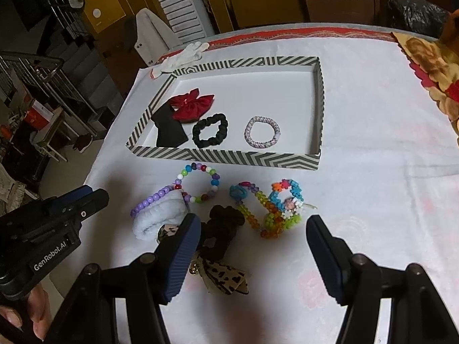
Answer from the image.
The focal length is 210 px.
If the robot turned its wrist camera as little as possible so that the striped tray near (306, 161) just slipped out of view, would it turn left or right?
left
Suppose the arm on whichever side of the frame is closer handles the white cloth near (156, 38). Is that the left-side arm?
yes
If the photo is rotated 90 degrees clockwise, which ends up farther left: the brown scrunchie near (222, 226) or the red bow?
the brown scrunchie
